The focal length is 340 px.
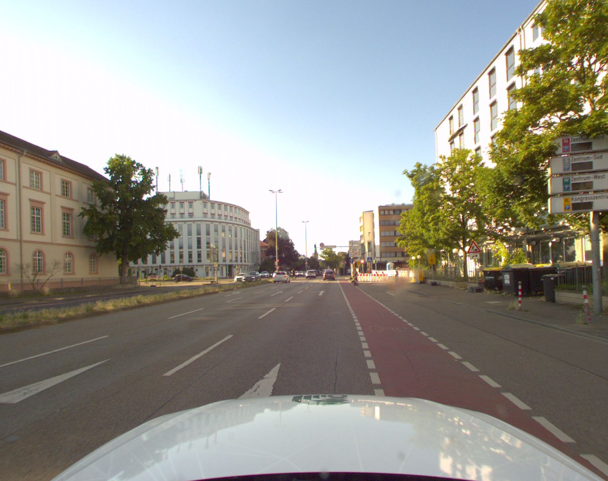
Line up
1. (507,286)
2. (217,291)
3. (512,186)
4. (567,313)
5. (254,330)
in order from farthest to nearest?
(217,291), (507,286), (512,186), (567,313), (254,330)

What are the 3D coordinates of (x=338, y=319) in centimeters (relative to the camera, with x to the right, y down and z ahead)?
(109, 245, 1034)

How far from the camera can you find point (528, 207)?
14705mm

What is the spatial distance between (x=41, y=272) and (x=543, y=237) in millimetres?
42690

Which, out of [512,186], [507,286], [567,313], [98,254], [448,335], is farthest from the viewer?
[98,254]

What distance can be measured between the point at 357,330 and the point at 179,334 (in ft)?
14.5

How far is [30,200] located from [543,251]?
43.1m

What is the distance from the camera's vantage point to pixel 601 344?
6.21m

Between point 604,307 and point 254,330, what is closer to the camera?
point 254,330

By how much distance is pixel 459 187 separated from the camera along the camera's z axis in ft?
74.9

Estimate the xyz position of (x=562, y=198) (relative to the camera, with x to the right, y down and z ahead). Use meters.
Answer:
(7.63, -1.19, 9.83)

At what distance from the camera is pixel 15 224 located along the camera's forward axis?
101 ft

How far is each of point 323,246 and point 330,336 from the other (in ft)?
155

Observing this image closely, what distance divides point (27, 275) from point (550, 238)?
42551mm

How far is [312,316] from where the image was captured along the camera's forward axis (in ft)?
36.5

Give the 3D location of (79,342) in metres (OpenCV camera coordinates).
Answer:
(-5.05, 2.29, 7.69)

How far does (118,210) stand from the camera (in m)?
40.1

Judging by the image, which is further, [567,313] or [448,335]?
[567,313]

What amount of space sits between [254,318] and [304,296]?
9.24m

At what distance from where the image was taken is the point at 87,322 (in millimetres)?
10821

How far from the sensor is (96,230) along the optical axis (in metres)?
36.5

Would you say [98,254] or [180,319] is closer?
[180,319]

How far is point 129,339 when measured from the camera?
26.1 ft
